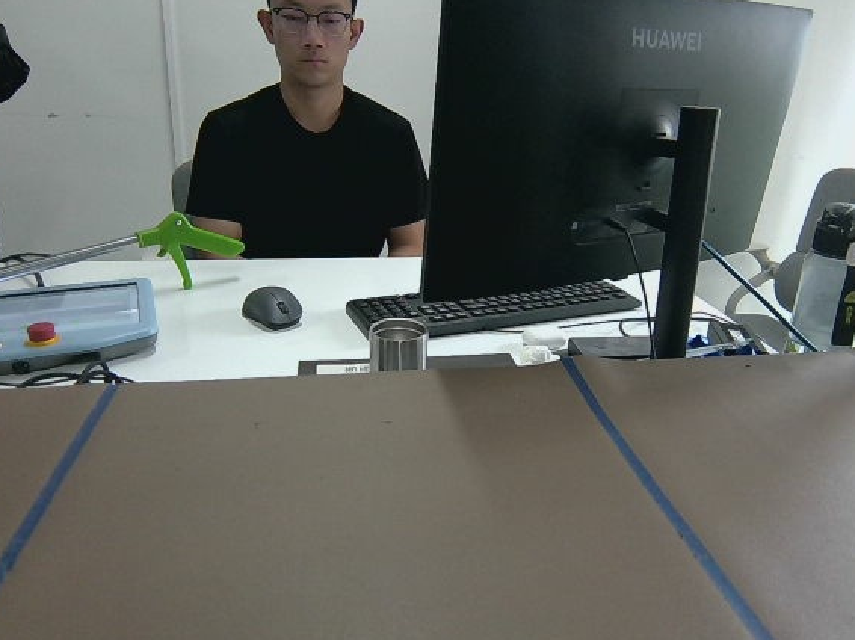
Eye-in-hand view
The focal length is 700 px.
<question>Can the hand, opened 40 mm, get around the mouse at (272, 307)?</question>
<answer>No.</answer>
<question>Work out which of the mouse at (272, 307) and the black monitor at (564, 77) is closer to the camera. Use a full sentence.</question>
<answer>Of the two, the mouse at (272, 307) and the black monitor at (564, 77), the one nearest the camera is the black monitor.</answer>
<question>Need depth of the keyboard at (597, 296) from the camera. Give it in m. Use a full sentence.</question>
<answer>The distance from the camera to the keyboard at (597, 296) is 1.11 m.</answer>
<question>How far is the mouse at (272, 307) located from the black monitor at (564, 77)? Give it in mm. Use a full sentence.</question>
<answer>The distance from the mouse at (272, 307) to the black monitor at (564, 77) is 528 mm.</answer>
